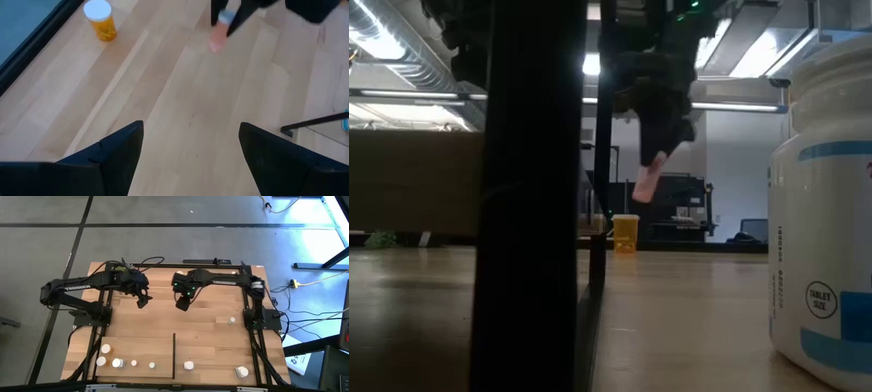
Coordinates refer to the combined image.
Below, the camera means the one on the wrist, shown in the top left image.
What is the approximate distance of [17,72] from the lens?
0.314 metres

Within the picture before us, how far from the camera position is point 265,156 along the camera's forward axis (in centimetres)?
8.0

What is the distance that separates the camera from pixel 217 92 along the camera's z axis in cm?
35.3

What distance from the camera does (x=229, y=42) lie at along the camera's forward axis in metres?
0.395

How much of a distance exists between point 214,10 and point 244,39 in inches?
7.84

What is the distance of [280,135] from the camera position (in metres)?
0.342

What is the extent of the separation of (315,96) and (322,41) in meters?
0.158

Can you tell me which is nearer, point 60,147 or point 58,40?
point 60,147

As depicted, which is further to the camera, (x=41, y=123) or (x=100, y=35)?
(x=100, y=35)

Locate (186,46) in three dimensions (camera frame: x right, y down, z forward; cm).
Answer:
(2.3, -11.3, 37.8)

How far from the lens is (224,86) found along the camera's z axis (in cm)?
35.9

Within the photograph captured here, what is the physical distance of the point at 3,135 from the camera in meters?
0.283

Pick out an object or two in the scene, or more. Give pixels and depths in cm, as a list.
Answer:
- orange bottle (100, 22): 30.4 cm

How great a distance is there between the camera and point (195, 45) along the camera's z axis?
382 mm

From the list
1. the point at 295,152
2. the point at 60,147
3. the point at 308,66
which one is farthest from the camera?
the point at 308,66

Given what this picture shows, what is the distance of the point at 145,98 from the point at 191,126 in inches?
3.96

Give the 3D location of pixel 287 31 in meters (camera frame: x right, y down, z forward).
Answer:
(0.271, -0.165, 0.426)

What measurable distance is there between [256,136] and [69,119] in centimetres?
31.3
